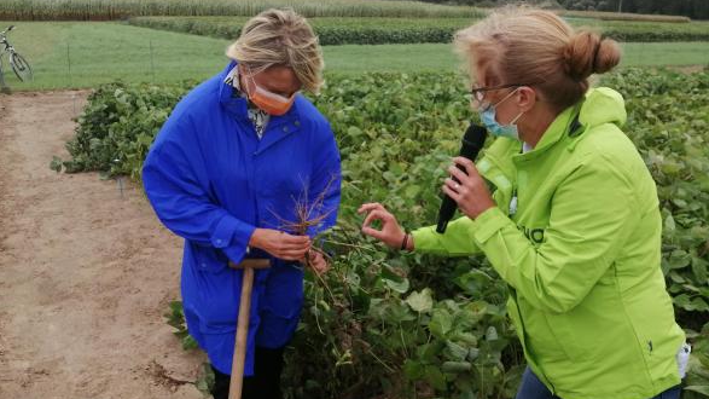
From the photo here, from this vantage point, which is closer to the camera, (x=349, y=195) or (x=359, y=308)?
(x=359, y=308)

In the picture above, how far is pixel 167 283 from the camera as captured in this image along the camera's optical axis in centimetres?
485

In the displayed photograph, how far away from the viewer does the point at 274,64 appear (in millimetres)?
2190

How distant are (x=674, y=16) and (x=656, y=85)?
5558 cm

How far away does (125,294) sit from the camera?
15.4 feet

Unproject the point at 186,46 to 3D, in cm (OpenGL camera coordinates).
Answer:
(-598, 545, -2356)

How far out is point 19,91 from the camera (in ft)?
44.0

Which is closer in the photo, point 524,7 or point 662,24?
point 524,7

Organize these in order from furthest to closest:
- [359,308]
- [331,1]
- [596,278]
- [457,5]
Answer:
[457,5]
[331,1]
[359,308]
[596,278]

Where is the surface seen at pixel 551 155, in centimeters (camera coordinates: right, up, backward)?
(50, 11, -165)

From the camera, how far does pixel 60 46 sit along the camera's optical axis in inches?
877

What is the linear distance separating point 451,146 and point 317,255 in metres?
3.10

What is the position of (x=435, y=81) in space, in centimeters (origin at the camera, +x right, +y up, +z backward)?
(129, 188, -1047)

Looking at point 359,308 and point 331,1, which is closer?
point 359,308

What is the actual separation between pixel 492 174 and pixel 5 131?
32.2ft

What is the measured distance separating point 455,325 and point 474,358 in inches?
6.0

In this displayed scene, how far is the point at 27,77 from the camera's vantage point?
49.1ft

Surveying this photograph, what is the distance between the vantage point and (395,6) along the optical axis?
53497 mm

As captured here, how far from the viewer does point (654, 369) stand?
161 centimetres

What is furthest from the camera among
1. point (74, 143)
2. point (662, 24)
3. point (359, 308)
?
point (662, 24)

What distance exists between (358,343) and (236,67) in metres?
1.26

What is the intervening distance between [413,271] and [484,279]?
468mm

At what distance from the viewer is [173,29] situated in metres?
34.6
